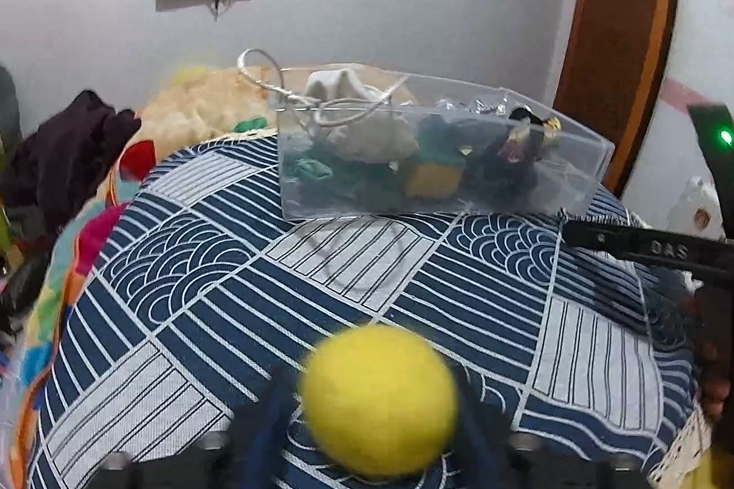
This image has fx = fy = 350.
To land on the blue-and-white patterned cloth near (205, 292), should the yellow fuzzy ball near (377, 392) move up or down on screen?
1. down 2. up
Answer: 2
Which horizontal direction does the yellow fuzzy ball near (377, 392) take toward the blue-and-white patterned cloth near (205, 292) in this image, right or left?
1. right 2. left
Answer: 2
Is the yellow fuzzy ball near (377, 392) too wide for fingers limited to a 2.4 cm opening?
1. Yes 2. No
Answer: 1
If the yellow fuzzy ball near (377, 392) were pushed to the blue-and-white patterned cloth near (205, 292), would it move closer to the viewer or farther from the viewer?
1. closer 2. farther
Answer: 2
